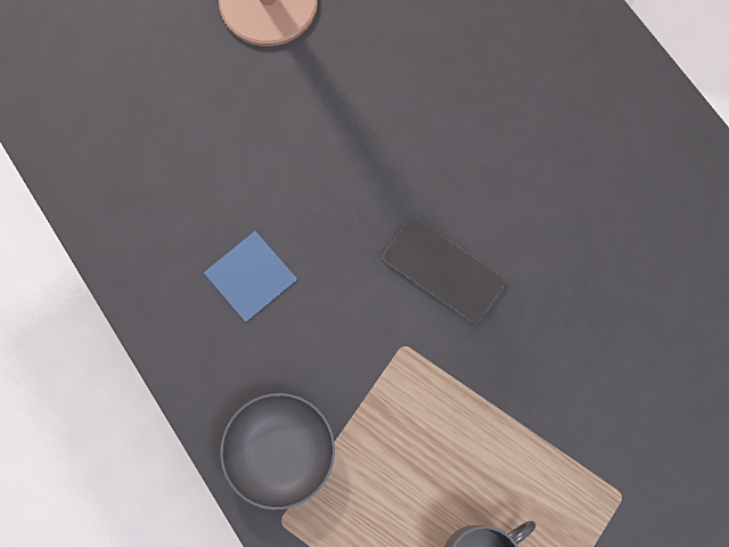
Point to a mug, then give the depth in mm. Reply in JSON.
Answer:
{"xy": [490, 536], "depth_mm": 1124}

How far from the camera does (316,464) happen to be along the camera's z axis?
1.140m

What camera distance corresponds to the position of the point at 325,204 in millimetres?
1237

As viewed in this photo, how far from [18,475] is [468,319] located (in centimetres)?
133.4

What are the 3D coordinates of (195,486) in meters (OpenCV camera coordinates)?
(-0.382, 0.480, 2.066)

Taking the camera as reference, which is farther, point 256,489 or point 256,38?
point 256,38

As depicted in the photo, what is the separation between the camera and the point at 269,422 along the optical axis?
1.158 meters

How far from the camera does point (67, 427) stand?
209.9 centimetres

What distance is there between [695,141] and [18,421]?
1.595 meters

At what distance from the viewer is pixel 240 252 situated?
1.217 m

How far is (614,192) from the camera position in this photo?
1.241m

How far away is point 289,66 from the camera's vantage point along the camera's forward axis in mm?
1289

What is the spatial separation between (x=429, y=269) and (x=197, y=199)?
328mm

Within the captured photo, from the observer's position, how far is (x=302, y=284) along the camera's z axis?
120.9 centimetres

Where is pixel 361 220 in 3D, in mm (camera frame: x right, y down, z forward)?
(-4, -71, 1231)

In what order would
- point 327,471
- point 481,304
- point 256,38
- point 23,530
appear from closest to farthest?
point 327,471 < point 481,304 < point 256,38 < point 23,530

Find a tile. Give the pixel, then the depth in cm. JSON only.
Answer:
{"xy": [250, 276], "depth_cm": 120.9}

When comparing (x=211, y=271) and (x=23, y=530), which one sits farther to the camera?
(x=23, y=530)

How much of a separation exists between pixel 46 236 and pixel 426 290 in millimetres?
1330

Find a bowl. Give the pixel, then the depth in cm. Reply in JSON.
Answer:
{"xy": [277, 451], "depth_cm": 115.0}
